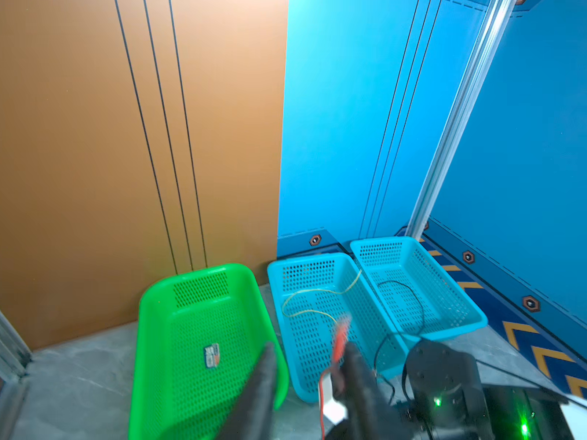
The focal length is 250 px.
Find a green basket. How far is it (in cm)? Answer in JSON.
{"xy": [203, 309], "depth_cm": 67.9}
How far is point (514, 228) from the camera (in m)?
0.713
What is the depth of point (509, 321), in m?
0.752
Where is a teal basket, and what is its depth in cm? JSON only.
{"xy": [393, 259], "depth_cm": 91.2}
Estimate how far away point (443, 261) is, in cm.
94.3
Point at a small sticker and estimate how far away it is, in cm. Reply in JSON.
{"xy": [210, 350], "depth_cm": 59.0}
